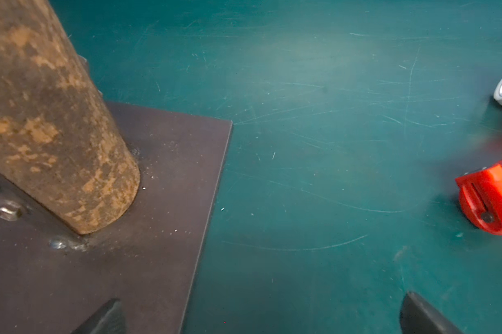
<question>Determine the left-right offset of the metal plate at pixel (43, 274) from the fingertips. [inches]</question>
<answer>Looks like 4 inches to the left.</answer>
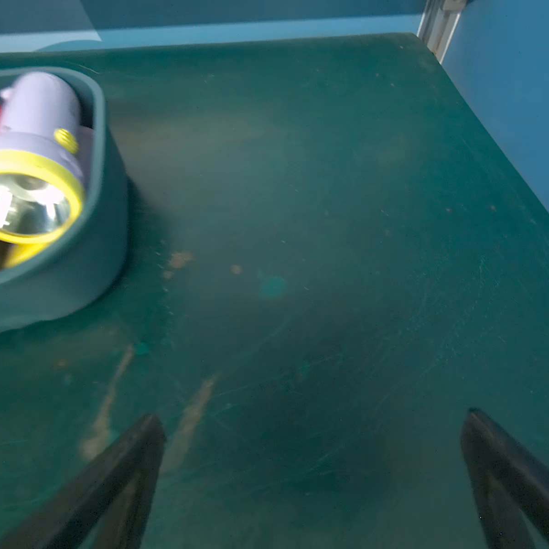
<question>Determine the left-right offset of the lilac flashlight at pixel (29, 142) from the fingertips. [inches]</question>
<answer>Looks like 5 inches to the left.</answer>
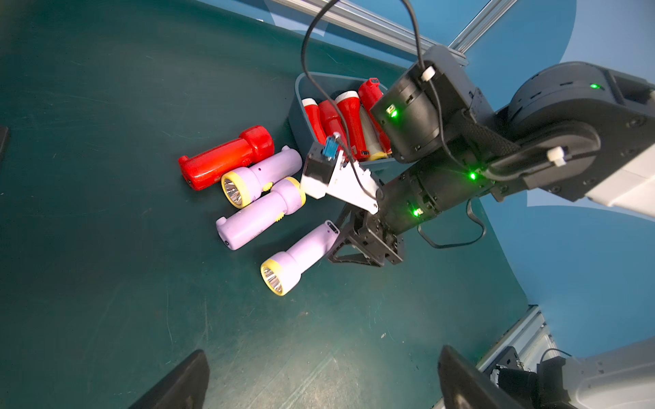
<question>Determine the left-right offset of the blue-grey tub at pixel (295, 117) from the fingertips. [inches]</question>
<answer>Looks like 2 inches to the left.</answer>
